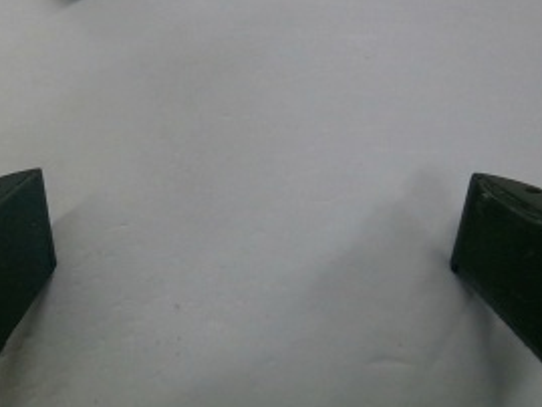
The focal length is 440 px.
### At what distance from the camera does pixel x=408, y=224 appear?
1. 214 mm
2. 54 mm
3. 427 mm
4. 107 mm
4. 107 mm

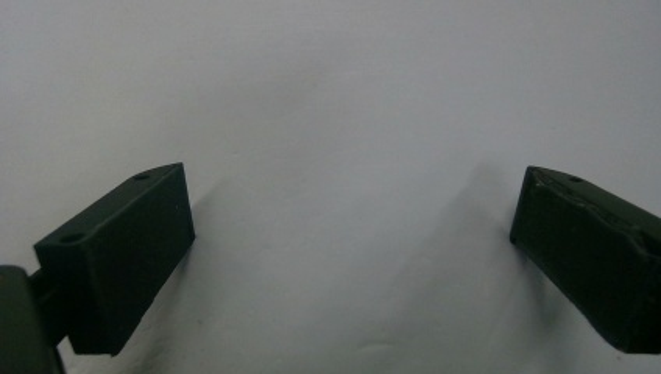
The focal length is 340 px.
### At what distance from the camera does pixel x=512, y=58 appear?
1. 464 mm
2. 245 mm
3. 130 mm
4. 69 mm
3. 130 mm

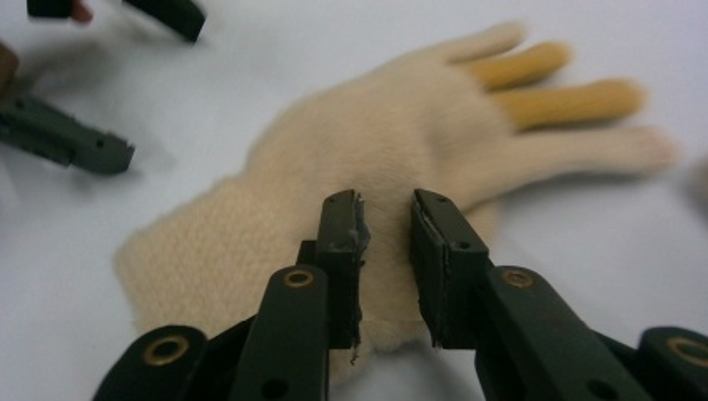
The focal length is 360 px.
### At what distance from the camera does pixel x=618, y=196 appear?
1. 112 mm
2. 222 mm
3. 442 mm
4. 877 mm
1. 112 mm

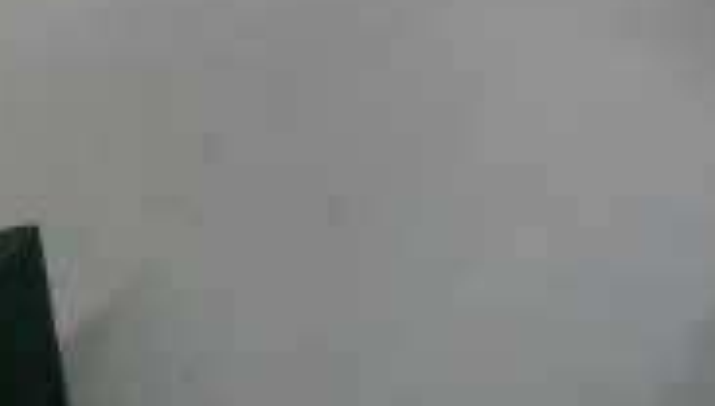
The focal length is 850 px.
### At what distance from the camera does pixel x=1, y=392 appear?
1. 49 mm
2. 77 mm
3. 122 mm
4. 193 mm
2. 77 mm

